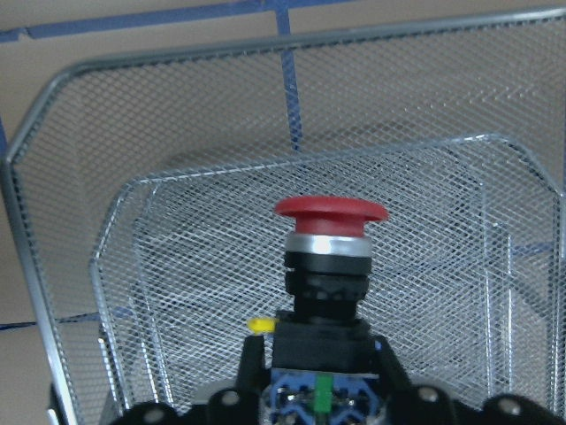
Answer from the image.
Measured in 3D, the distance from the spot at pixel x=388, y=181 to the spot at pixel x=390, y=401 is 23.5 cm.
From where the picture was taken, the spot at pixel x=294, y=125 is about 34.0 cm away.
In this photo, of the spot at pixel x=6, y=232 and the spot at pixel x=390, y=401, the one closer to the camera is the spot at pixel x=390, y=401.
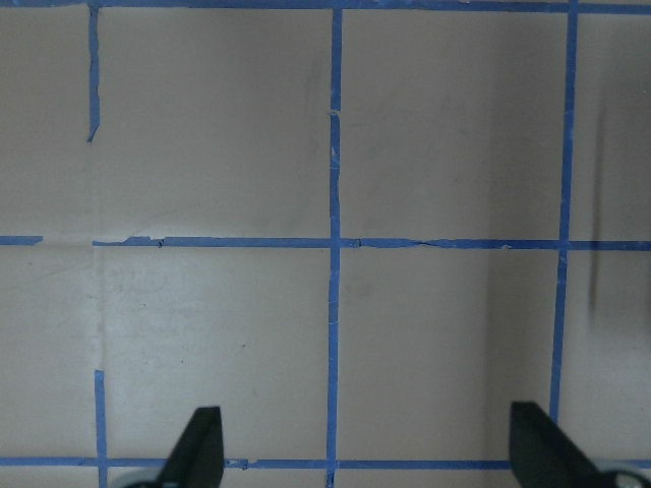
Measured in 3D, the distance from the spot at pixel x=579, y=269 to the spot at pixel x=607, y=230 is 5.0 cm.
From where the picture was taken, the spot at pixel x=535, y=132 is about 48.1 cm away.
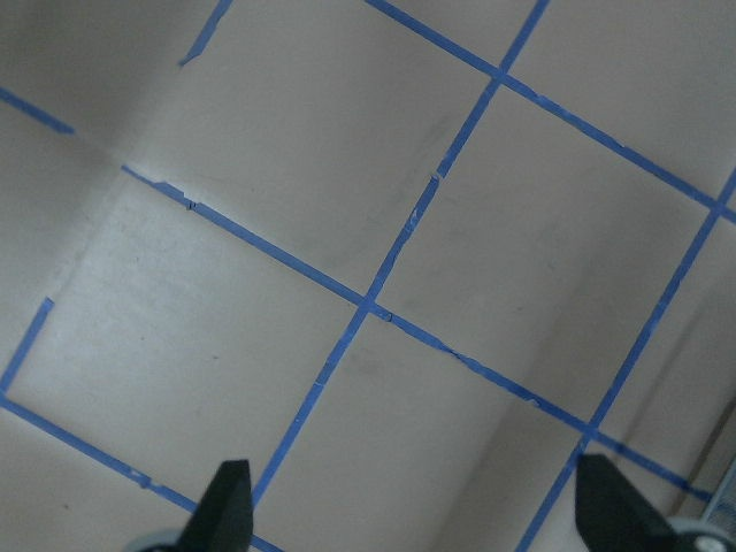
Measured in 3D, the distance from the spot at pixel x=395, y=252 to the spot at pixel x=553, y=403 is 20.1 cm.
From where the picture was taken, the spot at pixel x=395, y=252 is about 48.4 cm away.
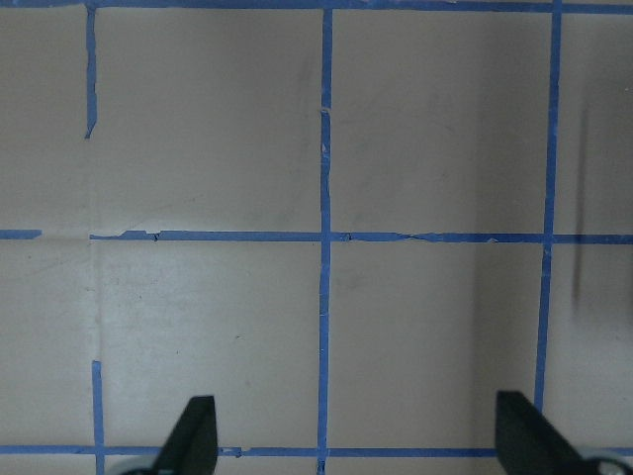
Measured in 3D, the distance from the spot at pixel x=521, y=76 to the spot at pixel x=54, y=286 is 54.0 cm.
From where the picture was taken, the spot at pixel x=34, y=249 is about 48.8 cm away.
